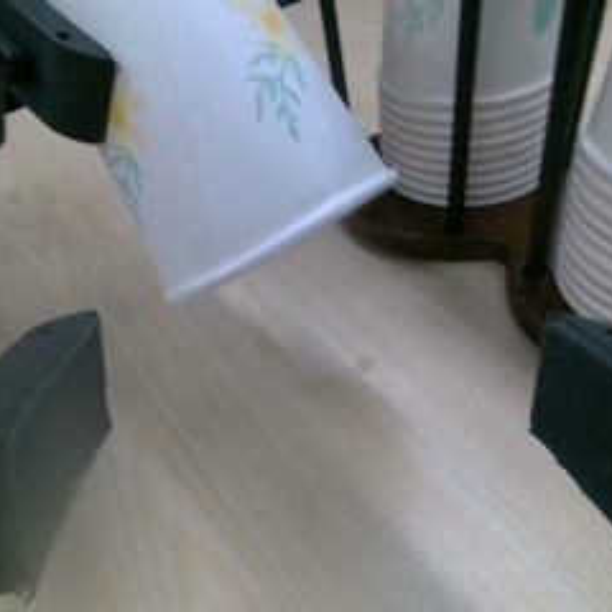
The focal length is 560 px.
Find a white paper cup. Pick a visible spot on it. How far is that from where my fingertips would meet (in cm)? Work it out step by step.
Where the fingertips would meet: at (313, 337), depth ≈ 11.2 cm
White paper cup: at (240, 159), depth ≈ 11.8 cm
Forward = object depth − fingertip depth = 11.8 − 11.2 = 0.6 cm
Right of the fingertips ≈ -1.5 cm
Down from the fingertips ≈ -3.8 cm
Straight-line distance = √(forward² + right² + down²) = √(0.6² + (-1.5)² + (-3.8)²) = 4.1 cm
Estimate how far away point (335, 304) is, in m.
0.215
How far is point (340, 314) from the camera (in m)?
0.211
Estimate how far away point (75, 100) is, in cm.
12.2
